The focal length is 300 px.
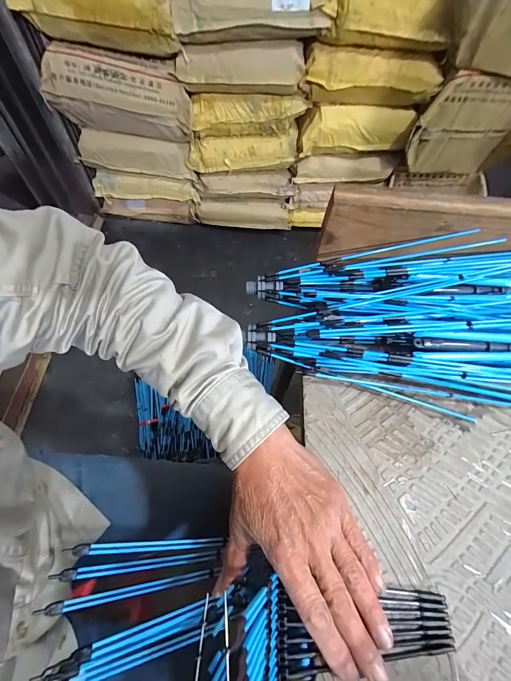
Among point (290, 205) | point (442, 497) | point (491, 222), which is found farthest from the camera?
point (290, 205)

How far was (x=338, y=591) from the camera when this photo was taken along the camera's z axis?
205 mm

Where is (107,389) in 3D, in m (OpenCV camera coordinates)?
(-0.502, 0.166, 1.037)

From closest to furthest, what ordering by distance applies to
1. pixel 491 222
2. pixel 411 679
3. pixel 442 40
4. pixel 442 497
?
pixel 411 679 < pixel 442 497 < pixel 491 222 < pixel 442 40

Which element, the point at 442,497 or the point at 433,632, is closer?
the point at 433,632

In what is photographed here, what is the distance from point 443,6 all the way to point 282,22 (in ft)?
1.370

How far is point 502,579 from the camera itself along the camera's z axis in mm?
232

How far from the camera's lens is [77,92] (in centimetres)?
95.0

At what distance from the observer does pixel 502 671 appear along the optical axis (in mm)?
207

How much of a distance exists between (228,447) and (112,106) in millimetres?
1223

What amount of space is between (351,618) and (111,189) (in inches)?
57.44

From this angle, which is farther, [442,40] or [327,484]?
[442,40]

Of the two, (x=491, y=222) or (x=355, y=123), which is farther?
(x=355, y=123)

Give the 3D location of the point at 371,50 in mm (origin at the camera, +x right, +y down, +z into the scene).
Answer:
(337, -843, 887)

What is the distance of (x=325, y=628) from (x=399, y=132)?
1.338 metres

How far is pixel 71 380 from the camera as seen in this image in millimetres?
1033

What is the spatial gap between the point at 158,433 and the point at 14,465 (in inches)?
24.29

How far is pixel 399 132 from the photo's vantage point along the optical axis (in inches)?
41.87

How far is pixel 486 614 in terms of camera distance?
0.221 m

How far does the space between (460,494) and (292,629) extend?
170mm

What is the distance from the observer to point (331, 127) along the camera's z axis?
1.034m

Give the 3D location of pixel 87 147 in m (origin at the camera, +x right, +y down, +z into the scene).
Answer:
(-0.605, -0.697, 1.100)

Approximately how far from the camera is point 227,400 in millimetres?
239
